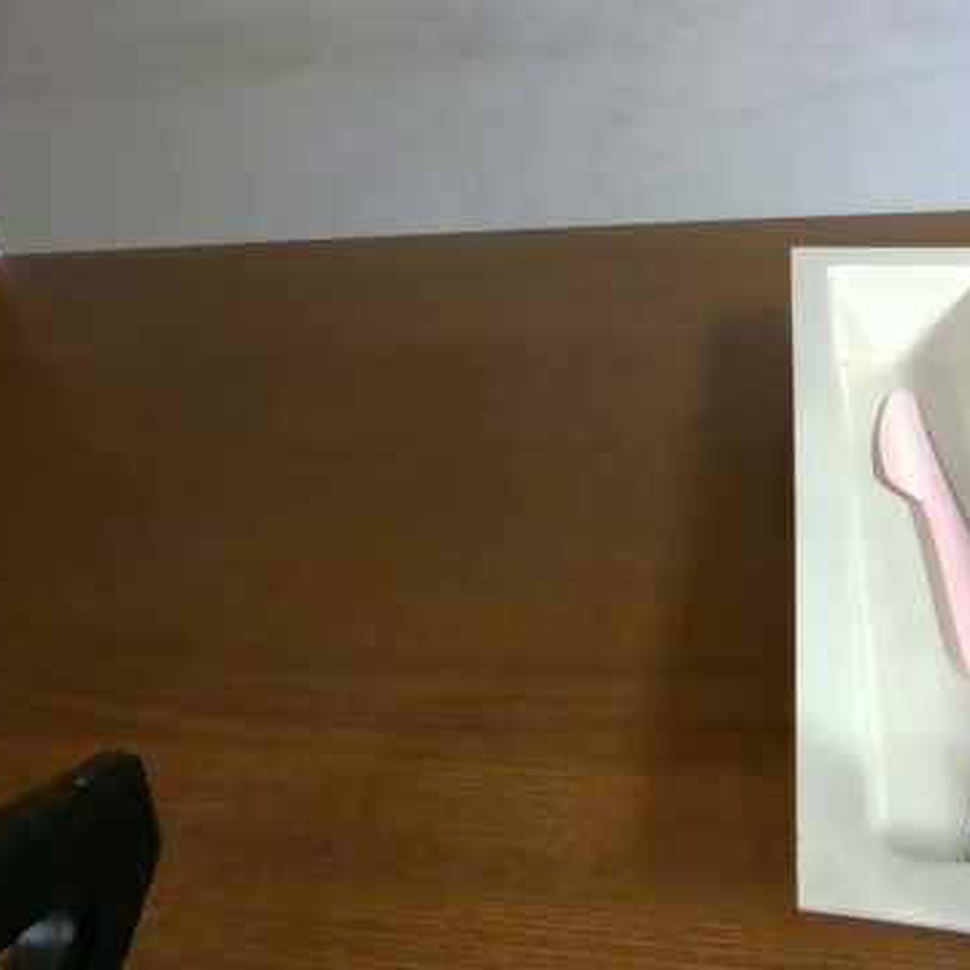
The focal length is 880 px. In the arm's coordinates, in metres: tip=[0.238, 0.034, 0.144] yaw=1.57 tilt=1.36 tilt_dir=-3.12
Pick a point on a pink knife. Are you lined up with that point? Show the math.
Pink knife: pixel (955, 540)
Where the gripper would land if it went straight down: below the picture
Gap right in the picture ≈ 0.136 m
Gap up in the picture ≈ 0.199 m
Picture right, in the arm's axes = (cos(yaw), sin(yaw)) = (cos(1.57), sin(1.57)) = (0.001, 1.000)
Picture up, in the arm's axes = (-sin(yaw), cos(yaw)) = (-1.000, 0.001)
Move = gap right × picture right + gap up × picture up = 0.136 × (0.001, 1.000) + 0.199 × (-1.000, 0.001) = (-0.199, 0.136) m
Target = tip + move = (0.238, 0.034) + (-0.199, 0.136) = (0.039, 0.170) m
Length of the move = √((-0.199)² + 0.136²) = 0.241 m
Lined up (within 0.02 m)? 0.241 ≥ 0.02, so no
